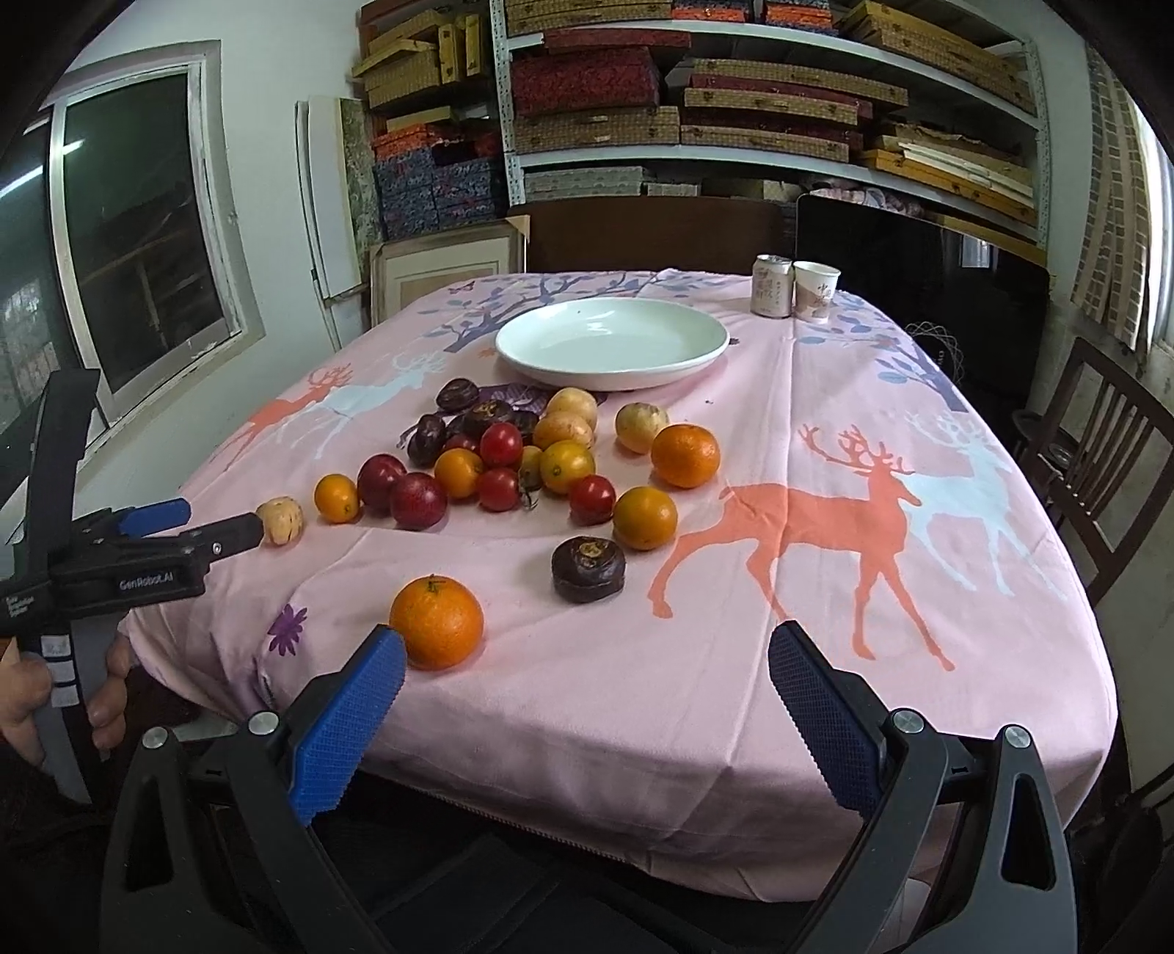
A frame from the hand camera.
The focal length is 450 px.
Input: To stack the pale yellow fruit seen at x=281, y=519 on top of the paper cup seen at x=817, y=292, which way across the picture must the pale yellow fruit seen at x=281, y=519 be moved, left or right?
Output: right
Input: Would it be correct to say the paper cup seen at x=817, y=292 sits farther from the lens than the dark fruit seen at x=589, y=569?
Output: yes
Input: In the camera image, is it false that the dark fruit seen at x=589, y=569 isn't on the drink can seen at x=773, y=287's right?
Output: no
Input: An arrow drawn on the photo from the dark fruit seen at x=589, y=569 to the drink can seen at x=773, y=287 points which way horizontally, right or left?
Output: right
